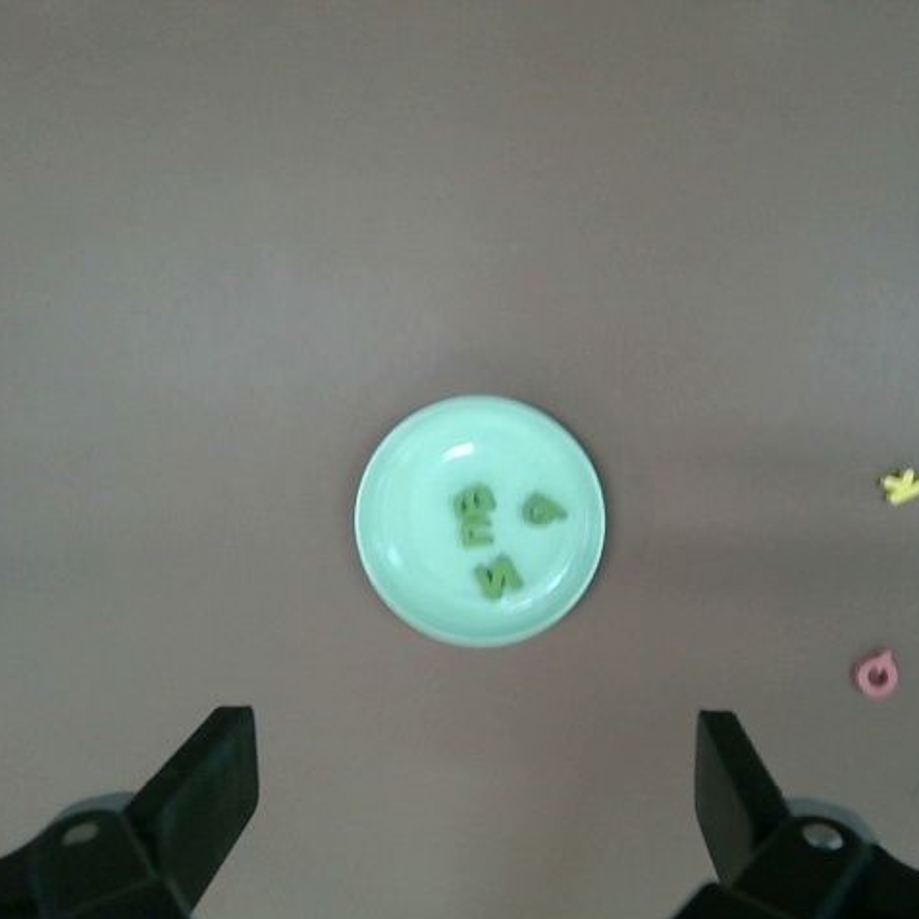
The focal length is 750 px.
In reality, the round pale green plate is 19.9 cm wide.
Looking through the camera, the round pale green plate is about 61.3 cm away.
